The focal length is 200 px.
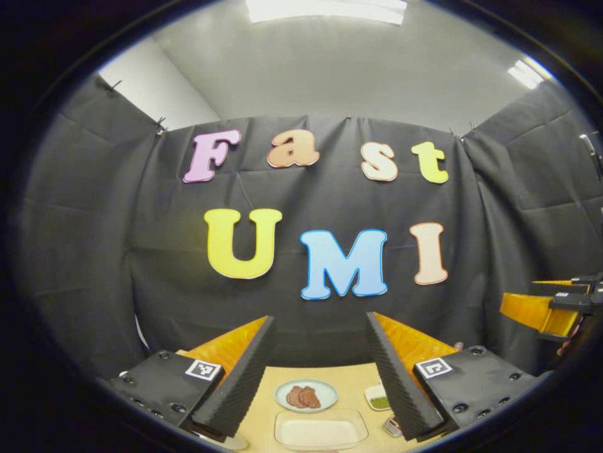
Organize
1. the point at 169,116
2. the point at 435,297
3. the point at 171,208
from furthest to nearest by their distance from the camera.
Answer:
the point at 169,116, the point at 171,208, the point at 435,297

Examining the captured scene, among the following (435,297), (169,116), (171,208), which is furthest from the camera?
(169,116)

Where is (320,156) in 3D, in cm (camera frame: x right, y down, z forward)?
(8.5, -37.0, 88.7)

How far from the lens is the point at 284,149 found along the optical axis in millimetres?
910

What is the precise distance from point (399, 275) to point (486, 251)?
1.378ft

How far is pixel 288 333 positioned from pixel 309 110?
2.484 metres

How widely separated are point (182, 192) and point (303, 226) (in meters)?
0.647

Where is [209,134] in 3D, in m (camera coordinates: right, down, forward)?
(-0.534, -0.588, 0.944)

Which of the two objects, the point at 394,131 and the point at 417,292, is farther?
the point at 394,131

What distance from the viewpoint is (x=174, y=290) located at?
0.778 metres

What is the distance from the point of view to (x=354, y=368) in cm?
64.1

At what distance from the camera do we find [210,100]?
181.9 cm

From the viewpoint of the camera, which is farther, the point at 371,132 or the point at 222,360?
the point at 371,132

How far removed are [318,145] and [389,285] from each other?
0.803m

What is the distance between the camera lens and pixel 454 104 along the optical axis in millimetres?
1411

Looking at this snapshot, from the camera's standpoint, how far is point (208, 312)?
0.768 metres

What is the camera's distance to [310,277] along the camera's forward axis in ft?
2.593

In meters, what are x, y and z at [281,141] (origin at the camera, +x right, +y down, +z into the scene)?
(-0.109, -0.481, 0.918)

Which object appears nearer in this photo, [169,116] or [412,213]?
[412,213]

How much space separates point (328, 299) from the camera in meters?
0.771

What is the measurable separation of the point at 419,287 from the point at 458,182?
1.946 ft

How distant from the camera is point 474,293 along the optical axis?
21.88 inches

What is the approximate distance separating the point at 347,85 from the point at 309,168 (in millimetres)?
1662
